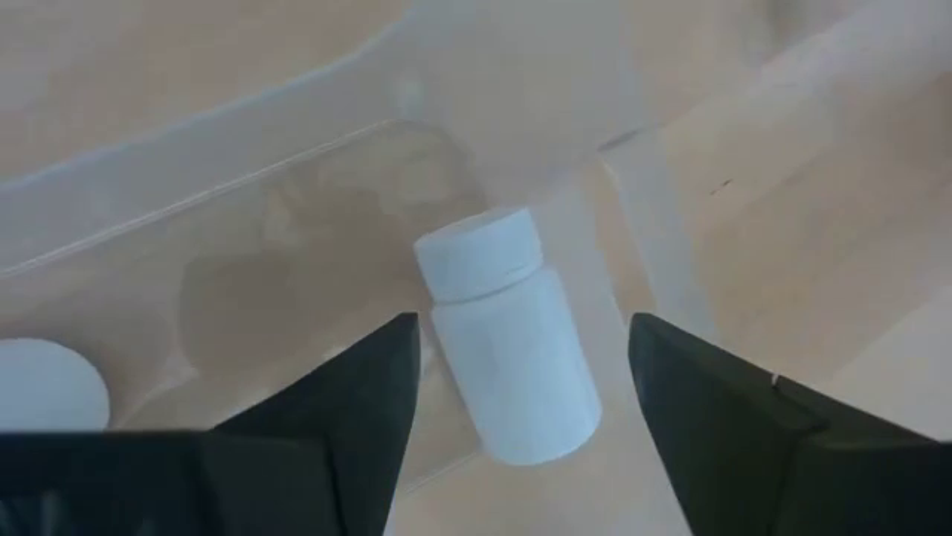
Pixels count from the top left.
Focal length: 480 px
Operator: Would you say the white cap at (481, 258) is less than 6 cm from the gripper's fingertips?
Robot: Yes
